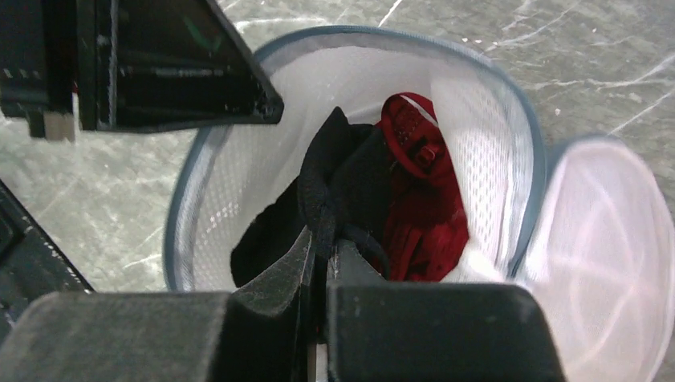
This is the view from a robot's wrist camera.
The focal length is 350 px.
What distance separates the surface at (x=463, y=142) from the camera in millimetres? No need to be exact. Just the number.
176
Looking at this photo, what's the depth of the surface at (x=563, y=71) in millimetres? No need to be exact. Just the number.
265
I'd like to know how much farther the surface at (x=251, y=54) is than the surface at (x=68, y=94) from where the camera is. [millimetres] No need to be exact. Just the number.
47
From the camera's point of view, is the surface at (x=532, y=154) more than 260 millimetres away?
no
